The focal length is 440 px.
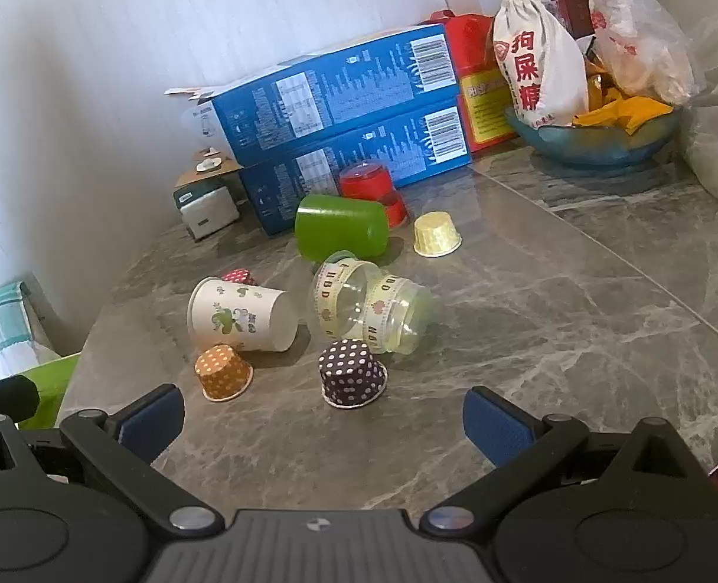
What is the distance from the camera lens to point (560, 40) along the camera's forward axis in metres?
0.411

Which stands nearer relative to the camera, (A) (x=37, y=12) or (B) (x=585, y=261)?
(B) (x=585, y=261)

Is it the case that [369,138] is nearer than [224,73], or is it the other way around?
[369,138]

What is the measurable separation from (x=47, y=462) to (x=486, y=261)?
0.382 metres

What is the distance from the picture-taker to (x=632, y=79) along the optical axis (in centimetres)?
38.8

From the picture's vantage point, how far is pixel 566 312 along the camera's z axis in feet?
1.025

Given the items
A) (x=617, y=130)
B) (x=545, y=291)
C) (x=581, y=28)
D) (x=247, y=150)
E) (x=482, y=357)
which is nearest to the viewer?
(x=482, y=357)

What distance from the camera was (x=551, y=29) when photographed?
0.411 m

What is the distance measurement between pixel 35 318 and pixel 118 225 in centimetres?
27.3

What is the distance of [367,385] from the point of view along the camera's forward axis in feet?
0.984

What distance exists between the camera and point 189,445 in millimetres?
315

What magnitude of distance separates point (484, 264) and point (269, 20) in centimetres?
58.8

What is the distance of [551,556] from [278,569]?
35 mm

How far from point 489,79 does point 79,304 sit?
0.899 metres

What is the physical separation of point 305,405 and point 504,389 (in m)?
0.144

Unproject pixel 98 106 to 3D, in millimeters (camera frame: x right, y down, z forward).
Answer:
(-470, -340, 649)

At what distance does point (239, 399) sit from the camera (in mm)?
344

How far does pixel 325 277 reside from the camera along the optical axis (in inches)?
12.78

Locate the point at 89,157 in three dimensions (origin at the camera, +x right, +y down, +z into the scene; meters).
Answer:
(-0.503, -0.254, 0.688)

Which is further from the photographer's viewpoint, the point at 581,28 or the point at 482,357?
the point at 581,28

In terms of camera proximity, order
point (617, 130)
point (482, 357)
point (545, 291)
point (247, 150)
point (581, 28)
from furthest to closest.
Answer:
point (581, 28)
point (247, 150)
point (617, 130)
point (545, 291)
point (482, 357)

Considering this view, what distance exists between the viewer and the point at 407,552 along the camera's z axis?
0.167ft

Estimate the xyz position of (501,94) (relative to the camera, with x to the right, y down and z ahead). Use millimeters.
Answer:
(214, -287, 579)
